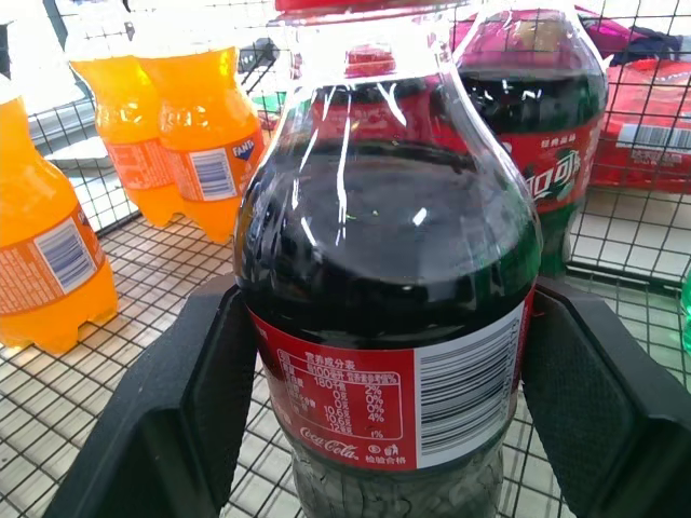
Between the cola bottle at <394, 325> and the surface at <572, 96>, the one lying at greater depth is the surface at <572, 96>.
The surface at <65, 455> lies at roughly 17.4 centimeters from the camera.
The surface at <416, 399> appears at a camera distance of 6.8 centimeters.
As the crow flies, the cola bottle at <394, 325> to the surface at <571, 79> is 12.6 centimeters.
